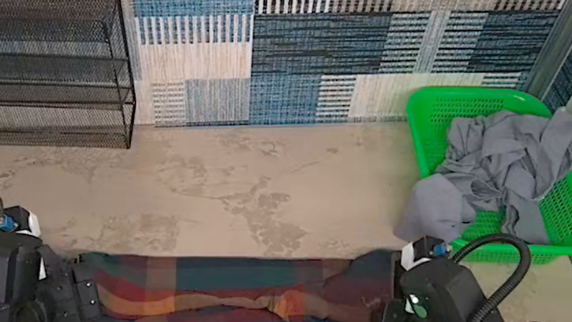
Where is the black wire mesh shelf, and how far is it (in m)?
(13, 56), 1.130 m
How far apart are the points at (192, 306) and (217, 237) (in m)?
0.16
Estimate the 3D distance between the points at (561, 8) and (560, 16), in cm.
1.6
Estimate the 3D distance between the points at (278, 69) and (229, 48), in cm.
11.2
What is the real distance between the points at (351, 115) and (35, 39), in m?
0.66
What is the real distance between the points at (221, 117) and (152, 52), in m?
0.21
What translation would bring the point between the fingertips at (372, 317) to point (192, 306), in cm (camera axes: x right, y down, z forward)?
-24.3, 1.8, 16.2
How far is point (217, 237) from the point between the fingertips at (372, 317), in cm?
35.6
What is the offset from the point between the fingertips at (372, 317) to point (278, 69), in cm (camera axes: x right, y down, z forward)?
-8.1, -40.4, 38.6
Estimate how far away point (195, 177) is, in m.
1.16
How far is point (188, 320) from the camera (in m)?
0.94
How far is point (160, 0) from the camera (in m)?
1.05
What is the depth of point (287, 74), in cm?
118.1
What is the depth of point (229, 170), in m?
1.18
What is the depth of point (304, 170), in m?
1.17
